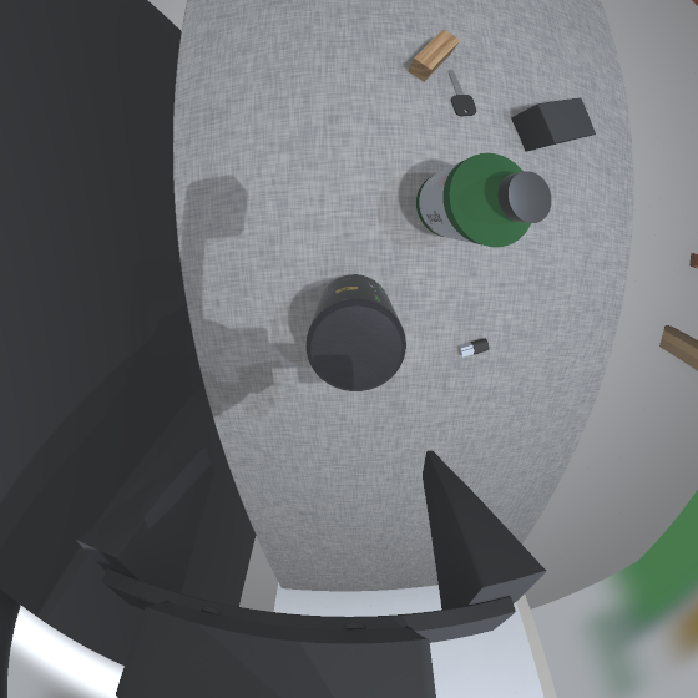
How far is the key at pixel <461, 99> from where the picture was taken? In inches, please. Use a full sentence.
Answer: In this image, the depth of the key at pixel <461, 99> is roughly 9.0in.
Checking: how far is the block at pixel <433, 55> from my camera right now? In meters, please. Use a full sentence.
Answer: The camera is separated from the block at pixel <433, 55> by 0.188m.
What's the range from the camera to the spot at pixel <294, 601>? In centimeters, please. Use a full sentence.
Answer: The estimated depth of the spot at pixel <294, 601> from the camera is 57.0cm.
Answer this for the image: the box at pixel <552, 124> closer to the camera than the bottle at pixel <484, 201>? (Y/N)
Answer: N
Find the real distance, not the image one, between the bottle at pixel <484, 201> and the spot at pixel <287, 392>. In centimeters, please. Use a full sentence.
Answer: The 3D distance between the bottle at pixel <484, 201> and the spot at pixel <287, 392> comes to 29.3cm.
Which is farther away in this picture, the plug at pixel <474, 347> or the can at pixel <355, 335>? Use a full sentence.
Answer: Of the plug at pixel <474, 347> and the can at pixel <355, 335>, the one farther from the camera is the plug.
